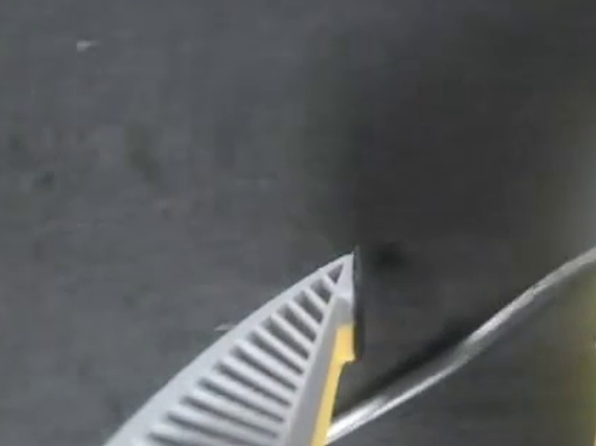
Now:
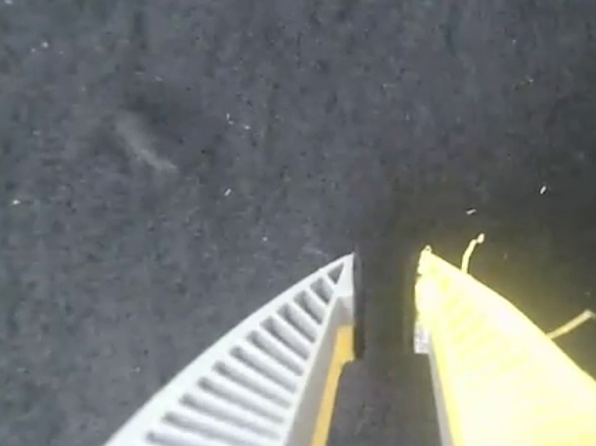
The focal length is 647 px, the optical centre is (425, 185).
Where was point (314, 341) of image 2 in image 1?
on the gripper
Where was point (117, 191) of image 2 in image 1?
out of view
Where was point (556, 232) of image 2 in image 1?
hidden
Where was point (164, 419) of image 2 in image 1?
on the gripper
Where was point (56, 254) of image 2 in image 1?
out of view
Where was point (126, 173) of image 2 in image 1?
out of view
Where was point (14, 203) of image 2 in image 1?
out of view
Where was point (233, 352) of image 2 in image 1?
on the gripper
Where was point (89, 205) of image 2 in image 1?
out of view
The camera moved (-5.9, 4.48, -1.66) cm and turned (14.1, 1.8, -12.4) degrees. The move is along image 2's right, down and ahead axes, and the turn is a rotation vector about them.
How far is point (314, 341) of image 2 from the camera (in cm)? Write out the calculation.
In image 1: it moves with the camera, so can't triangulate
Depth ≈ 10.3 cm
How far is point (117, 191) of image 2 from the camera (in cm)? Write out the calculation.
In image 1: out of view, so can't triangulate
Depth ≈ 13.4 cm
